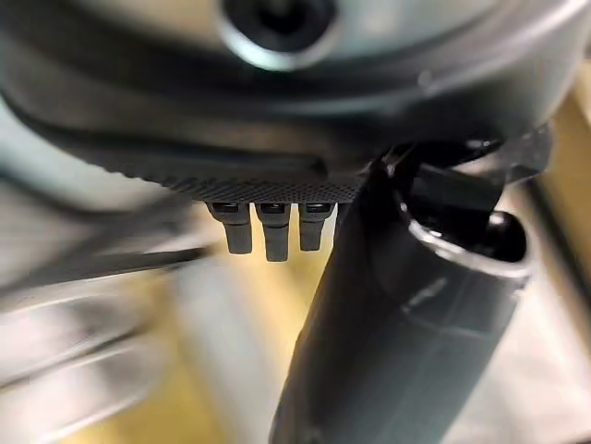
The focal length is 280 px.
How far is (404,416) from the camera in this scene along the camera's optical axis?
67mm

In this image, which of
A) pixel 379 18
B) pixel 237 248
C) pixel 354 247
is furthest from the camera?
pixel 237 248

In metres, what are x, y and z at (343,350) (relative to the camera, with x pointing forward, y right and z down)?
(0.066, 0.008, 0.028)

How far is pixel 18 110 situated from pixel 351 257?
0.073 metres

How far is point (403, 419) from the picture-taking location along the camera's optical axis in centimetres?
6.8

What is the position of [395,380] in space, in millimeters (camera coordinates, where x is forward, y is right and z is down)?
(63, 20, 33)

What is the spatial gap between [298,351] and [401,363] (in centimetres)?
3.1

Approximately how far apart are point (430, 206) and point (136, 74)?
0.058 m

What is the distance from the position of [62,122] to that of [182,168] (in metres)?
0.023

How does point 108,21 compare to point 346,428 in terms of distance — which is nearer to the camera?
point 108,21

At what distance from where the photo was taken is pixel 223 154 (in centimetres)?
5.8

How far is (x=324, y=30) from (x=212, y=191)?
1.98 inches

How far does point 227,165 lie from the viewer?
0.060 metres

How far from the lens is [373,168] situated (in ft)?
0.203

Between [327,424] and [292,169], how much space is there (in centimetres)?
6.5

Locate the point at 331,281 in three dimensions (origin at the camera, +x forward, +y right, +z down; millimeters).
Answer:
(69, 6, 12)

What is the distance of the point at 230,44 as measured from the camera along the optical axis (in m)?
0.043

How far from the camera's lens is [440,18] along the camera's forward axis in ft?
0.137

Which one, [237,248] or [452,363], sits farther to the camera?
[237,248]

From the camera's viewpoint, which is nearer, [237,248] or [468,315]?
[468,315]

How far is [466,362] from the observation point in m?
0.060

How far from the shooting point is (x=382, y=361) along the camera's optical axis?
62 mm

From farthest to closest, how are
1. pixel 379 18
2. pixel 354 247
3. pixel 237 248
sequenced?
pixel 237 248 > pixel 354 247 > pixel 379 18
